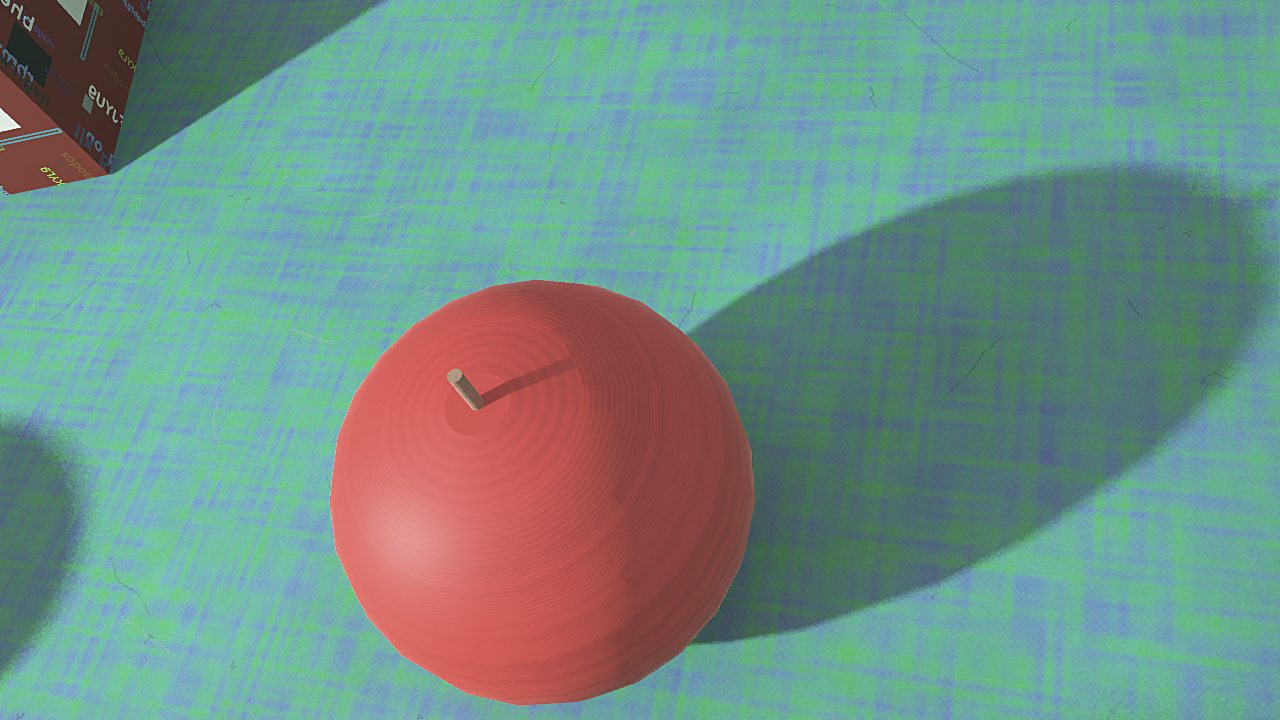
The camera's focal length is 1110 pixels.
[request] How much distance separates the camera from the spot at pixel (451, 390)? Use a full sentence.
[reply] By my estimate, the spot at pixel (451, 390) is 18.8 cm from the camera.
[request] How much distance separates the camera from the spot at pixel (1087, 556)? Use a full sentence.
[reply] By my estimate, the spot at pixel (1087, 556) is 22.4 cm from the camera.
[request] How much distance separates the camera from the spot at pixel (476, 531)? Use a full sentence.
[reply] By my estimate, the spot at pixel (476, 531) is 17.9 cm from the camera.
[request] How much distance separates the camera from the spot at pixel (689, 428)? Use a full sentence.
[reply] By my estimate, the spot at pixel (689, 428) is 19.0 cm from the camera.
[request] How much distance separates the camera from the spot at pixel (656, 507)? Use a full sentence.
[reply] By my estimate, the spot at pixel (656, 507) is 18.3 cm from the camera.
[request] How much distance separates the camera from the spot at pixel (328, 451)? Use a full sentence.
[reply] By my estimate, the spot at pixel (328, 451) is 27.9 cm from the camera.
[request] Depth to the spot at pixel (615, 309), please. Use a full sentence.
[reply] The distance from the camera to the spot at pixel (615, 309) comes out to 20.2 cm.
[request] Any idea how far the spot at pixel (476, 531) is from the spot at pixel (328, 451)? Use a full sentence.
[reply] The Euclidean distance from the spot at pixel (476, 531) to the spot at pixel (328, 451) measures 11.3 cm.
